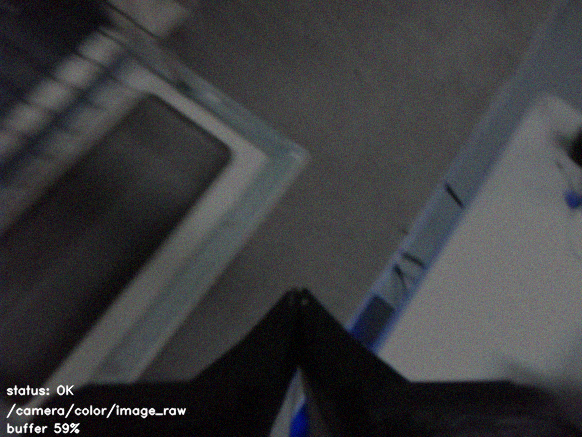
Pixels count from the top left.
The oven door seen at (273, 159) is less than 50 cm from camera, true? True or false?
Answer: true
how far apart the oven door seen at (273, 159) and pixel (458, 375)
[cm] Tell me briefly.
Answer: Around 23.3 cm.
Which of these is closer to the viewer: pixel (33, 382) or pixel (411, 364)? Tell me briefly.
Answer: Looks like pixel (33, 382).
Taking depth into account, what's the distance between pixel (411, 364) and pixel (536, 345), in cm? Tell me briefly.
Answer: Around 11.8 cm.
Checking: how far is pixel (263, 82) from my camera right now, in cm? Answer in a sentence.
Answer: The depth is 39.2 cm.
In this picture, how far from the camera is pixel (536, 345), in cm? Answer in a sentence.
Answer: It's about 36.1 cm away.
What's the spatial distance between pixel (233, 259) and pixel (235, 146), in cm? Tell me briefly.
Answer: Best guess: 9.2 cm.
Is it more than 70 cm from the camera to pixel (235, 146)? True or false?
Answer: false
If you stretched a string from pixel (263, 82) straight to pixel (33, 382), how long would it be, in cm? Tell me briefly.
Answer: 30.3 cm
